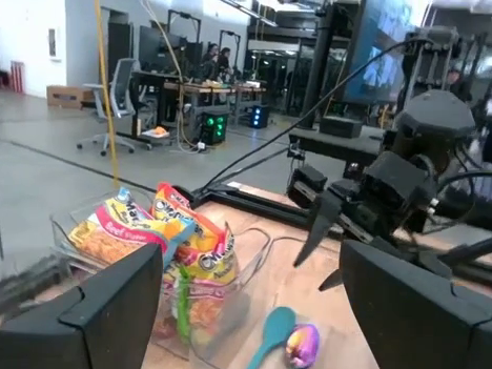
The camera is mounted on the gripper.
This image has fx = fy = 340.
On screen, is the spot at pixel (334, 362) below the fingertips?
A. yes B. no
A
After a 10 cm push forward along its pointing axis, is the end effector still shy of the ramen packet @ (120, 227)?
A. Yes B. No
A
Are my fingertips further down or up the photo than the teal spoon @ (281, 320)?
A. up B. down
A
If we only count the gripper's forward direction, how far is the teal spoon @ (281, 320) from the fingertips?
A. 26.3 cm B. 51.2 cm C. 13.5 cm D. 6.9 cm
A
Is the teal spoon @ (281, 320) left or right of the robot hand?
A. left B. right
B
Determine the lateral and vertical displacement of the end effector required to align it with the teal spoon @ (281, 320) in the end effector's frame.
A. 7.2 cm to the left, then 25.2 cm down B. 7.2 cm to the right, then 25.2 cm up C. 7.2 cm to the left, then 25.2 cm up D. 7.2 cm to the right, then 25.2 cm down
D
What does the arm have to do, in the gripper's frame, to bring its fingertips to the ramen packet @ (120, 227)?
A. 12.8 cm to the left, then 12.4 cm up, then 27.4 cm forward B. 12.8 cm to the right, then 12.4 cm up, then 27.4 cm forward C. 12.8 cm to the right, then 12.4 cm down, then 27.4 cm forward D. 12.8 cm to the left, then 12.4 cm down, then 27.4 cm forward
D
